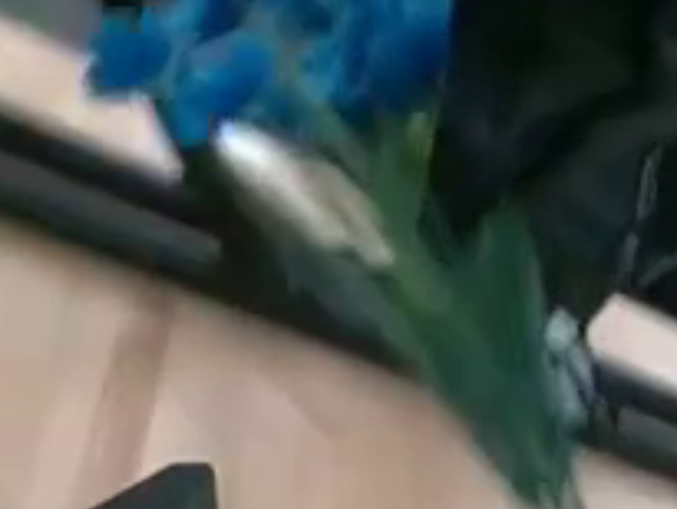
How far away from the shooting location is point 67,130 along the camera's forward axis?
24.03 inches

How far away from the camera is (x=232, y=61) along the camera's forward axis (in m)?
0.291

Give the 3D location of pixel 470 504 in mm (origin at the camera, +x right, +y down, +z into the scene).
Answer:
(72, 134, 560)

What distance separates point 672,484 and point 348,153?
1.528 ft

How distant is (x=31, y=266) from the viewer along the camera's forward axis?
54.5 centimetres

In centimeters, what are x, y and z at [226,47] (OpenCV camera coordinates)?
(-2.9, -5.5, 29.2)

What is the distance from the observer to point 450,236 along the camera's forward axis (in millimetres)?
284

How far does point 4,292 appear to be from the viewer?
52.3cm

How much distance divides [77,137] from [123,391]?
172mm

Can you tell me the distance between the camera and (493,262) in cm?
27.8

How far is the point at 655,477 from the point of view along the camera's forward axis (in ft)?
2.160

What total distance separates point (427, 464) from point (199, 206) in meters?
0.182

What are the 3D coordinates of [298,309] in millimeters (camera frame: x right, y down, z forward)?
(-20, 31, 592)

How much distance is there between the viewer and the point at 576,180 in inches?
11.08

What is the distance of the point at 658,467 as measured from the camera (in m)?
0.658
